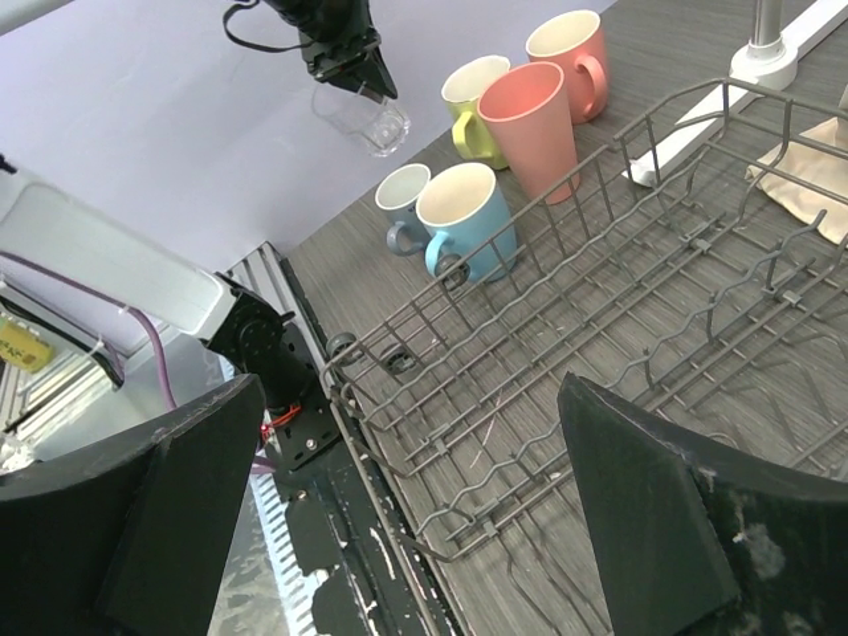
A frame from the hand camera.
1. gripper aperture needed for the pink mug seen at [539, 138], in inches?
2.9
2. Need to know the nearer one: the pink mug seen at [539, 138] or the pale yellow mug seen at [464, 89].
pink mug
3. how long the pink mug seen at [539, 138] is, in inches?
4.6
